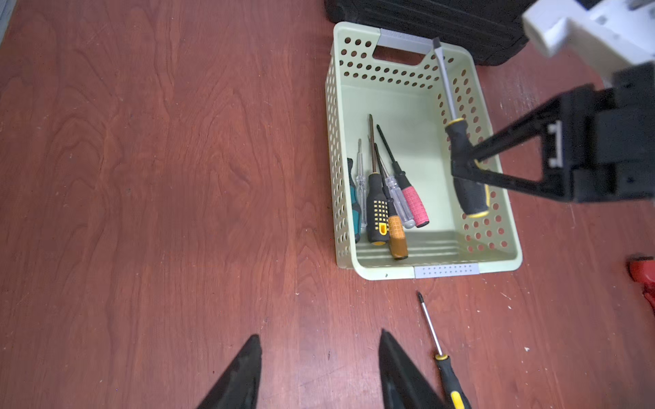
left or right from the gripper to the amber-handled screwdriver located at (396, 233)	Right.
fingertips to the pale green perforated plastic bin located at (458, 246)	0.312 m.
claw tip to the black-and-yellow rubber-handled screwdriver located at (451, 385) distance	0.277 m.
gripper approach distance the amber-handled screwdriver located at (396, 233)	0.195 m.
